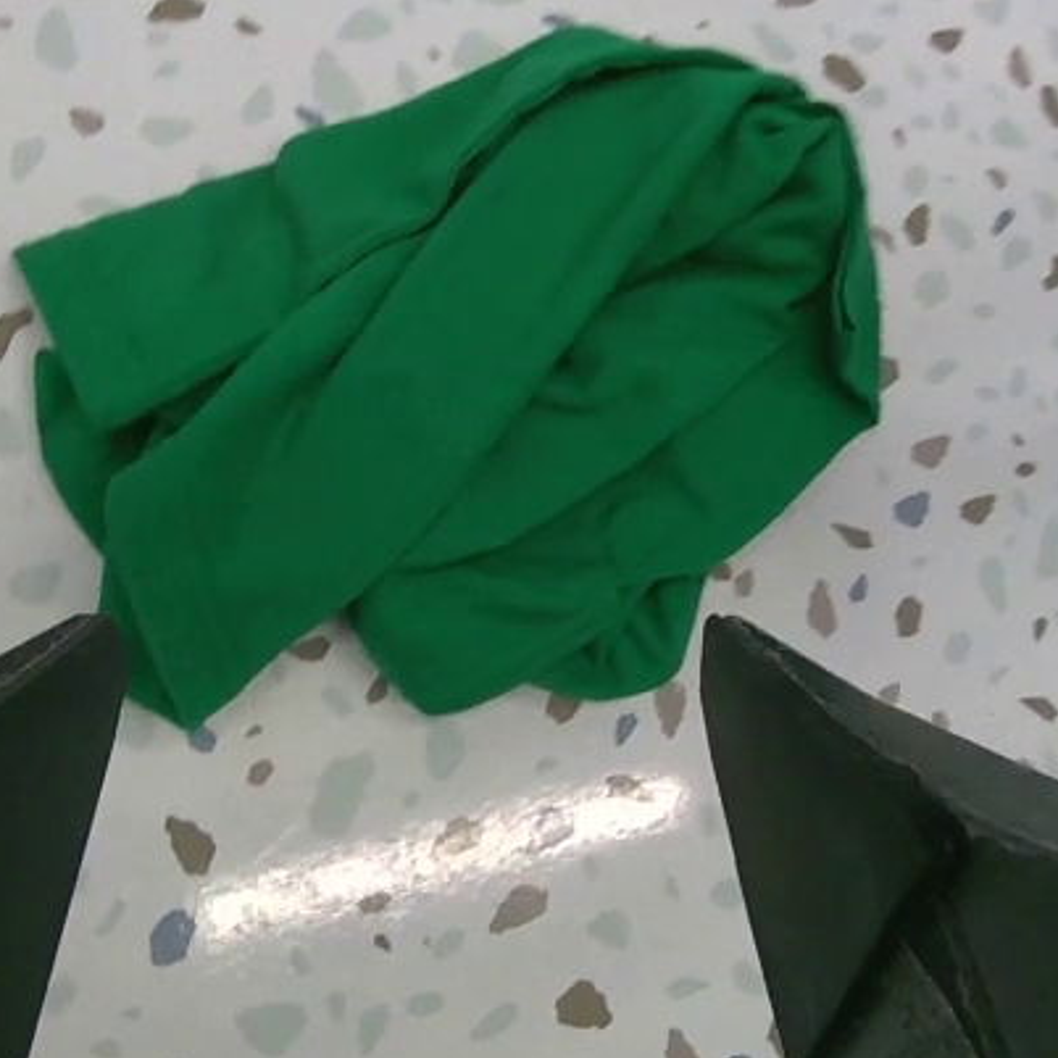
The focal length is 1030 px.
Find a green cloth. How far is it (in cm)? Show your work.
Position in the image: (461, 375)
Endpoints: (103, 553), (869, 257)
Size in the image = sqrt((869 - 103)^2 + (553 - 257)^2) = 821 px
Physical size ≈ 24.7 cm
Distance = focal length * physical size / size in the image = 1030 * 24.7 / 821 = 31.0 cm
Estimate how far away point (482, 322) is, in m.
0.296
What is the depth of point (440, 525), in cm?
29.6
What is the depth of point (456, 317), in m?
0.295
